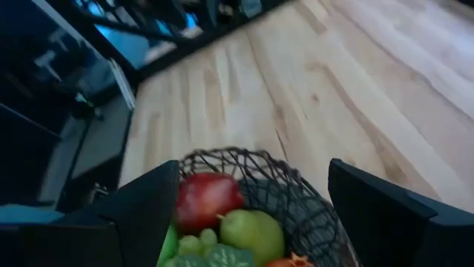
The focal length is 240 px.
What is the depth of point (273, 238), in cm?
26.4
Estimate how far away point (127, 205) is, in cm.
6.6
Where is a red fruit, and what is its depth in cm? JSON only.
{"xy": [209, 195], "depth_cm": 27.9}
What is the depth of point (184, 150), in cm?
50.1
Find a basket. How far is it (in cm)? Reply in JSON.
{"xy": [280, 193], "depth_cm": 32.5}
